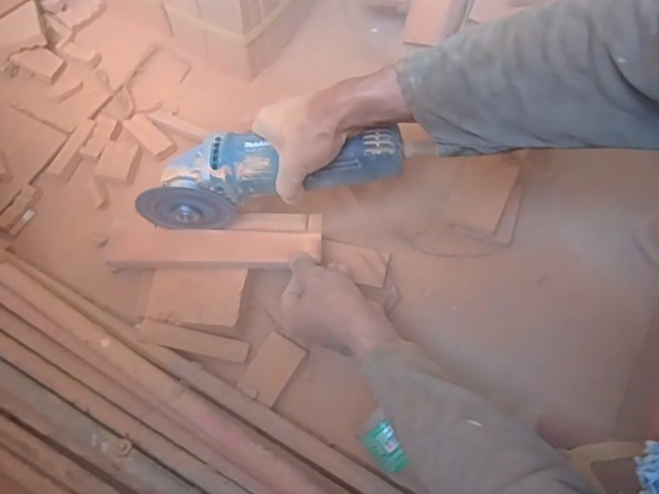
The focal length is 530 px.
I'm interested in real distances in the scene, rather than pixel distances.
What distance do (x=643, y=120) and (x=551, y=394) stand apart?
0.328m

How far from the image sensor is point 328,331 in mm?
496

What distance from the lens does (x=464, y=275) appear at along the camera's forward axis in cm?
63.3

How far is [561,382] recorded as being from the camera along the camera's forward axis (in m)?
0.577

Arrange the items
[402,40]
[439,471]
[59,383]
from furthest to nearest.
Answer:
[402,40] > [59,383] > [439,471]

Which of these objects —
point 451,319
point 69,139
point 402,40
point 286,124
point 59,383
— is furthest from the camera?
point 402,40

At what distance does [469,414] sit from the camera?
396mm

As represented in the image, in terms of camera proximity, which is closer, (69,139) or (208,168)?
(208,168)

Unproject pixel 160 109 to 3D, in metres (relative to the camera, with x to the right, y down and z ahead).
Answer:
(-0.231, -0.189, 0.714)

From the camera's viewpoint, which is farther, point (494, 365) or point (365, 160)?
point (494, 365)

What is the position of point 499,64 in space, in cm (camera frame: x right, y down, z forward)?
(12.0, -12.9, 37.4)

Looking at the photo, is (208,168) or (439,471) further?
(208,168)

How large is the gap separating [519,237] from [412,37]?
333mm

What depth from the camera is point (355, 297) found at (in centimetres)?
48.9

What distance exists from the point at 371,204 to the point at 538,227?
0.209 m

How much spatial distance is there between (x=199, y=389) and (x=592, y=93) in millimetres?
437

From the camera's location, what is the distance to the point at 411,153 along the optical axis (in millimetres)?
511

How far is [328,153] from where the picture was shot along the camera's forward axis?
47.2 cm

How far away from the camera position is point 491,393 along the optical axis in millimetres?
564

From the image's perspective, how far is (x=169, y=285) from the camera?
1.878 feet

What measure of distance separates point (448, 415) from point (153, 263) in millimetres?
345

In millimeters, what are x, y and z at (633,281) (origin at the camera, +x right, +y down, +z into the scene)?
(354, 40, 621)

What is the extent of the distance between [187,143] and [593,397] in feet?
1.874
